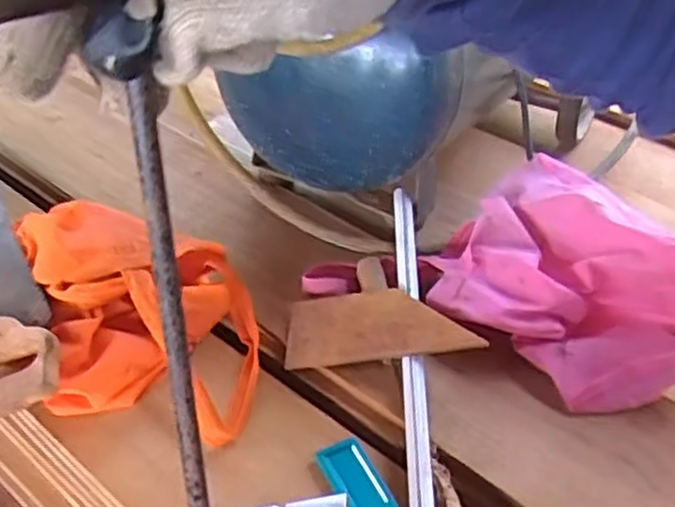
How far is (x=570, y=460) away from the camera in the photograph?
657 mm

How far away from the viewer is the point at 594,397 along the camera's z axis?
0.693 m

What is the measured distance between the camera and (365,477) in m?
0.651

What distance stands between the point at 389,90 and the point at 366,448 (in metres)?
0.337

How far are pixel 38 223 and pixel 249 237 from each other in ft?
0.782

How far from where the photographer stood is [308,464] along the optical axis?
2.201ft

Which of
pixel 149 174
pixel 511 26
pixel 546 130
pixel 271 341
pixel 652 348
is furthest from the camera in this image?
pixel 546 130

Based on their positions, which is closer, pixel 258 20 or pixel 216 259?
pixel 258 20

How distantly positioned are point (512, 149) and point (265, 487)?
0.699 m

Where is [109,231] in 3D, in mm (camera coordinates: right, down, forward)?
(-253, -25, 824)

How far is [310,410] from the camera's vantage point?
0.720m

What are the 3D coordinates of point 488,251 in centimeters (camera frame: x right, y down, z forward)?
(15.9, -0.2, 78.9)

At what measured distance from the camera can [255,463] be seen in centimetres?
66.9

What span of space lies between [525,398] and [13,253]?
0.562 m

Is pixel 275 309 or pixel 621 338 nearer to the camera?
pixel 621 338

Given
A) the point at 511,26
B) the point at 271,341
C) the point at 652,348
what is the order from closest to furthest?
1. the point at 511,26
2. the point at 652,348
3. the point at 271,341

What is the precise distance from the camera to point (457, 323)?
28.58 inches

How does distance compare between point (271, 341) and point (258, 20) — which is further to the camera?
point (271, 341)

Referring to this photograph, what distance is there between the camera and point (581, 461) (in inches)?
25.84

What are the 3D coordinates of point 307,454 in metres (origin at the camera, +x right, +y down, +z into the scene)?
(-0.027, 0.181, 0.676)

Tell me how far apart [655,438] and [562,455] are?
0.091 m

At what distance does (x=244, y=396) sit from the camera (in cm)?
72.0

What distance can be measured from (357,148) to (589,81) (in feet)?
1.398
